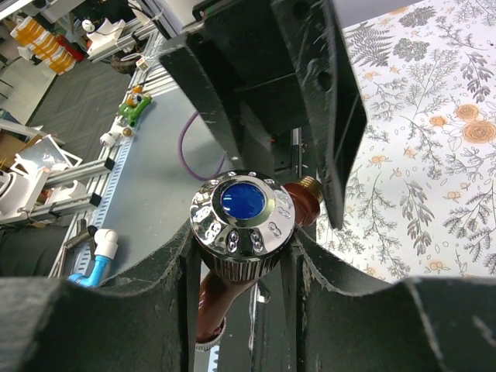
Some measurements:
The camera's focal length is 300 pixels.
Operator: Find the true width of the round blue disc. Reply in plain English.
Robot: 17 mm or so.
